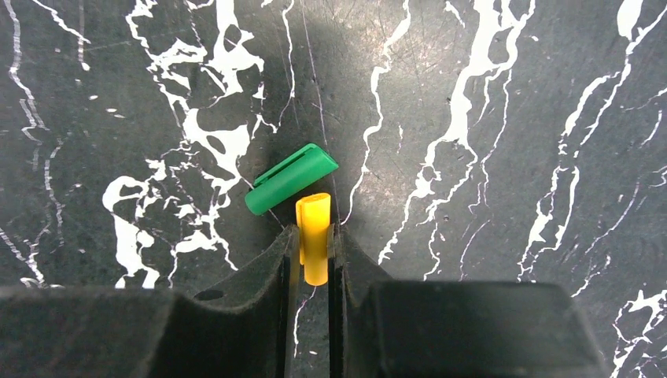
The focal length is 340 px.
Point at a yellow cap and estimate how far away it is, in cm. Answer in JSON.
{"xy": [313, 205], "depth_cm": 14.2}
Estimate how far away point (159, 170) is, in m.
0.147
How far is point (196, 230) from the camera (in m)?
0.159
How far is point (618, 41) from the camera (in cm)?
13.8
